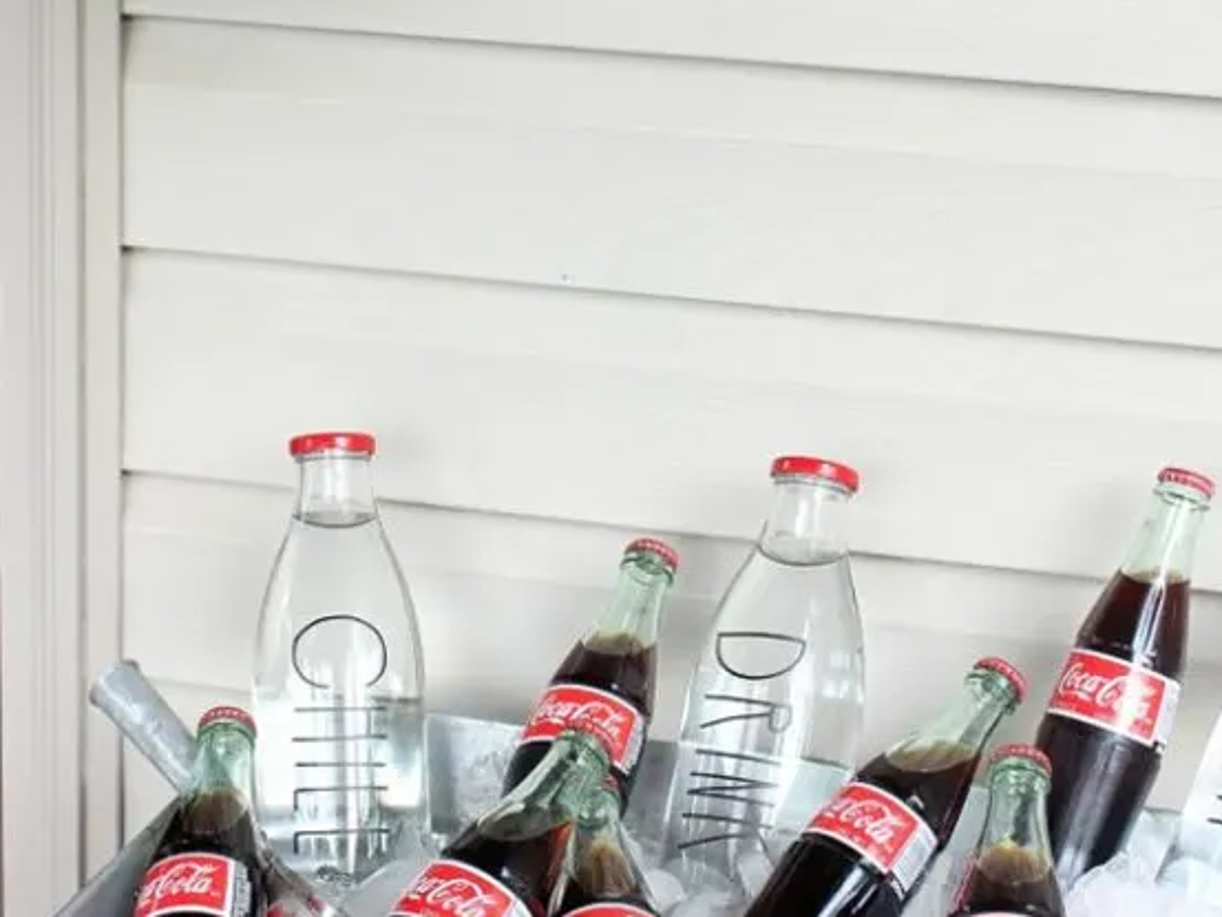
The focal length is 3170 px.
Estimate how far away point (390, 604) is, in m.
1.646
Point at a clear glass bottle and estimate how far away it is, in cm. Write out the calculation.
Location: (339, 675)
Edge pixels: (334, 431), (343, 882)
Size in pixels = √((343 - 334)² + (882 - 431)²) = 451 px
Physical size ≈ 23.2 cm
Depth = focal length · physical size / size in pixels = 3170 · 23.2 / 451 = 163.1 cm
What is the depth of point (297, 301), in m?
1.680
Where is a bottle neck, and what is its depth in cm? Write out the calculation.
Location: (957, 723)
Edge pixels: (900, 765), (1010, 686)
Size in pixels = √((1010 - 900)² + (765 - 686)²) = 135 px
Physical size ≈ 6.7 cm
Depth = focal length · physical size / size in pixels = 3170 · 6.7 / 135 = 157.3 cm
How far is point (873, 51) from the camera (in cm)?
158.8
